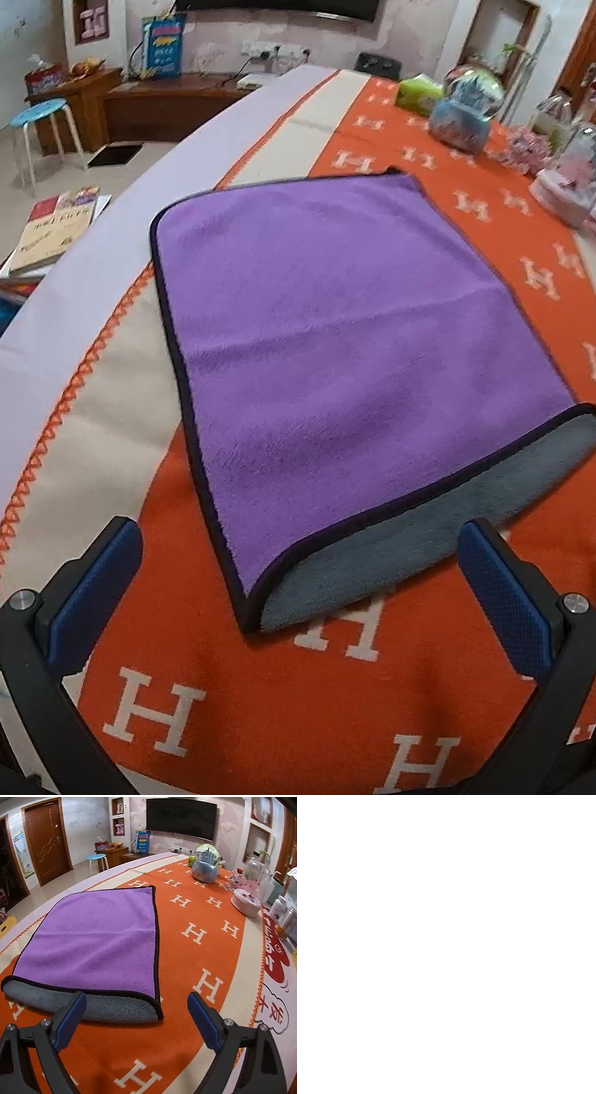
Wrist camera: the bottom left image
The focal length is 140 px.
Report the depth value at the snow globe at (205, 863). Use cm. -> Looking through the camera, the snow globe at (205, 863) is about 41.6 centimeters away.
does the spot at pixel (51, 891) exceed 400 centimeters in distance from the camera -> No
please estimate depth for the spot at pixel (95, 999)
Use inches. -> The depth of the spot at pixel (95, 999) is 6.5 inches.
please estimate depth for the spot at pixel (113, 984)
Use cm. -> The distance from the camera to the spot at pixel (113, 984) is 19.1 centimeters.
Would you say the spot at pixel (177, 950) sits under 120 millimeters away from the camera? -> No
